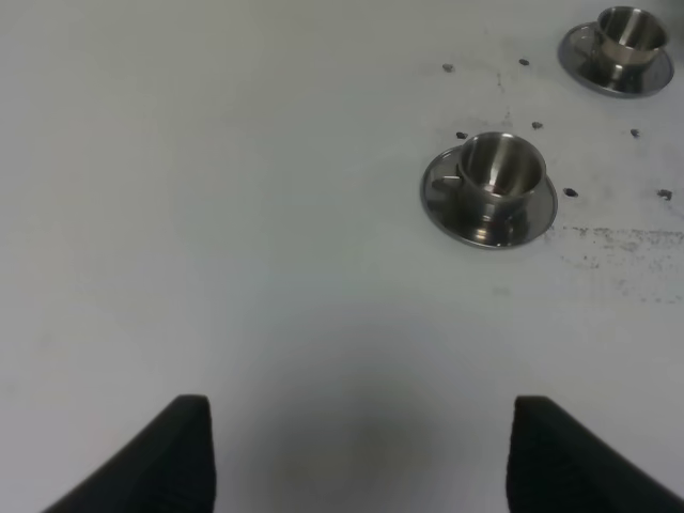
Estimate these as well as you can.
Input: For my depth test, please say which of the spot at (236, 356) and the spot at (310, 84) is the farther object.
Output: the spot at (310, 84)
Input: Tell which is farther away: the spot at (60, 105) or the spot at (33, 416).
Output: the spot at (60, 105)
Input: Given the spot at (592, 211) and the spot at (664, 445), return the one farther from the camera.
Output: the spot at (592, 211)
